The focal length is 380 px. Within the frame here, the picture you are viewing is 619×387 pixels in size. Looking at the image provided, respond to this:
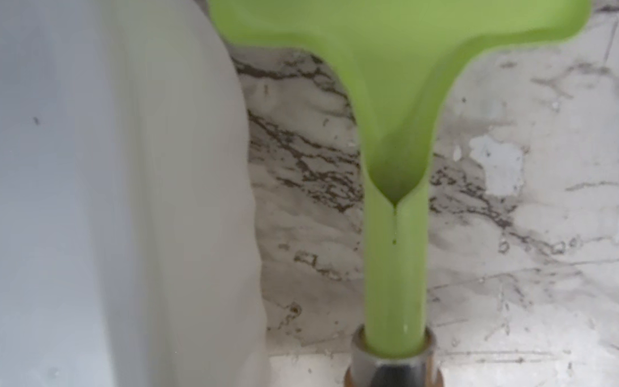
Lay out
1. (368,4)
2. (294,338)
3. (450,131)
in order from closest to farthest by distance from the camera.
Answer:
(368,4) → (450,131) → (294,338)

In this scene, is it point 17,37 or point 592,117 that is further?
point 17,37

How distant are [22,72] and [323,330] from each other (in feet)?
0.348

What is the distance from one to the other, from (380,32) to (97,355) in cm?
12.7

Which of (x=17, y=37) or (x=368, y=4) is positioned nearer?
(x=368, y=4)

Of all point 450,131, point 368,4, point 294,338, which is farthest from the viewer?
point 294,338

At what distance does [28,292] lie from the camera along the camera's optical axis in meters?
0.136

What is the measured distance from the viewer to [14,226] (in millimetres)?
133

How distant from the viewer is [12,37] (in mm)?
121

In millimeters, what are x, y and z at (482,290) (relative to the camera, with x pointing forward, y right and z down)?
(102, 50, 27)

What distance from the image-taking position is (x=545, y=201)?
0.093 metres

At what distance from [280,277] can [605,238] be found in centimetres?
9.3

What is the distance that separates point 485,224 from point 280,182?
0.059 meters

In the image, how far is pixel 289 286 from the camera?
0.381 ft

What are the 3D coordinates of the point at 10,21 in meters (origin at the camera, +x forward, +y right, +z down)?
(0.121, -0.076, -0.042)

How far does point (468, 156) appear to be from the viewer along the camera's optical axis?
3.80 inches

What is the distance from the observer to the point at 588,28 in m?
0.084

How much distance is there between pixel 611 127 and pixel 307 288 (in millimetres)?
93

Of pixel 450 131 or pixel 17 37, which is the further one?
pixel 17 37

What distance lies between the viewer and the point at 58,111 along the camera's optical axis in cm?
12.2

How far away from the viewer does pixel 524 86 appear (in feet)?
0.295

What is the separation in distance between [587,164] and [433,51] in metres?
0.057

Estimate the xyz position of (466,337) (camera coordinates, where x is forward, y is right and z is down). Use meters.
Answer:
(0.105, 0.047, 0.040)
